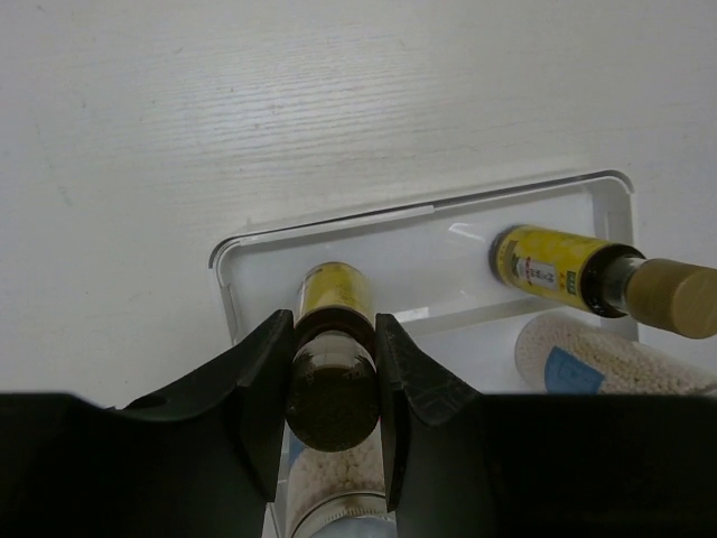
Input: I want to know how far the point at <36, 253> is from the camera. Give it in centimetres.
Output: Around 28.9 centimetres
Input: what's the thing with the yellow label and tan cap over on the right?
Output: a bottle
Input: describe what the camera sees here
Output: A black gripper is around a yellow-labelled bottle in a white tray, with another similar bottle and two containers of small pale pellets nearby, on a white wood-grain surface.
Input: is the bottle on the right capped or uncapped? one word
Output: capped
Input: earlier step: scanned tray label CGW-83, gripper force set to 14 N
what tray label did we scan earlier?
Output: CGW-83
